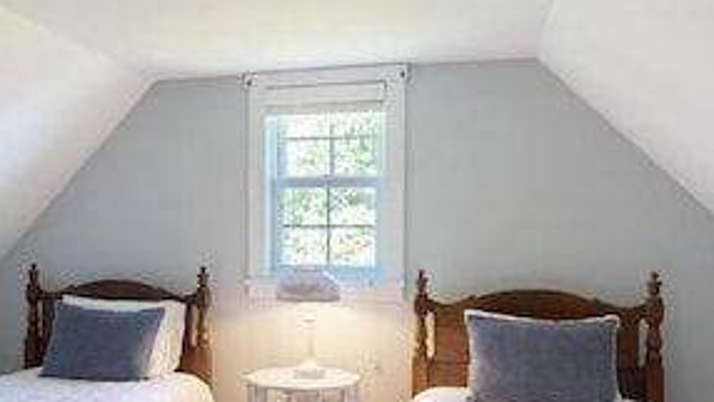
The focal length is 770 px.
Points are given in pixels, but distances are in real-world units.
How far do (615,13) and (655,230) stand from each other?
1.49 meters

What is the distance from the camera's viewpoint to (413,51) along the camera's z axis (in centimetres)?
377

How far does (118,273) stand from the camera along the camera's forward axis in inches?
169

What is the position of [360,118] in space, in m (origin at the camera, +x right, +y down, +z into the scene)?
(0.01, -0.44, 4.20)

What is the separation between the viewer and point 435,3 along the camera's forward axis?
3.04 metres

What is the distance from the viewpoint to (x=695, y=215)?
379cm

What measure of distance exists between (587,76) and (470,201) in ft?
2.74

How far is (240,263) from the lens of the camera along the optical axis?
417 centimetres

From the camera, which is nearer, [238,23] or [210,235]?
[238,23]

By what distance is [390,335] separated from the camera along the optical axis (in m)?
3.99

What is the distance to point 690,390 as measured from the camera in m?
3.73

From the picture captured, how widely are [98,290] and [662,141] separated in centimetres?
297

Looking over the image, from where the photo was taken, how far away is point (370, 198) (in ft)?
13.7

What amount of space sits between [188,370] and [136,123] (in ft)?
4.71

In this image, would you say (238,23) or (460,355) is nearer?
(238,23)

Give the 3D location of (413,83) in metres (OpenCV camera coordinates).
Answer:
(0.28, -0.60, 4.06)

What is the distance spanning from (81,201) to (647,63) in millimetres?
3074

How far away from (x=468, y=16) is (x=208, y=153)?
5.57ft

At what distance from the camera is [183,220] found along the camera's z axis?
424 centimetres

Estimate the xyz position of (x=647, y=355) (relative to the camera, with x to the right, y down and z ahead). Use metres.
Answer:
(1.32, 0.72, 3.66)

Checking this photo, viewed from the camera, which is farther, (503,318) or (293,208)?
(293,208)
